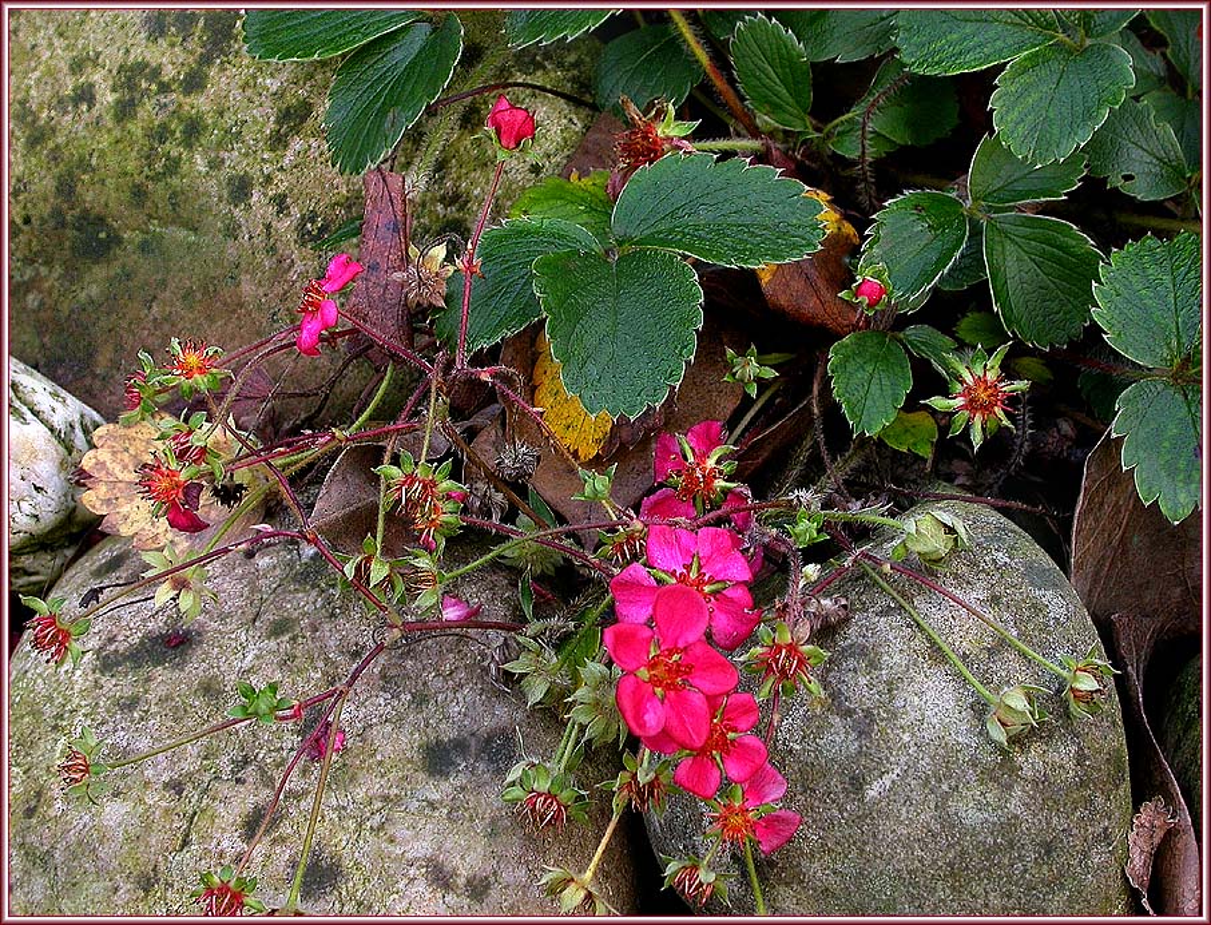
**Question:** Where along the depth axis is the gray rock at column 227, row 779, counting from the camera? Reply in plain English.
**Answer:** 12.7 inches from the camera.

**Question:** The length of the pink flower at column 668, row 669 is what? Reply in plain English.
**Answer:** Best guess, 1.1 inches.

**Question:** I'm wondering how far the trifoliate leaf at column 718, row 210 is from the thin stem at column 929, row 632. Reply in plain English.
**Answer:** My estimate is 3.9 inches.

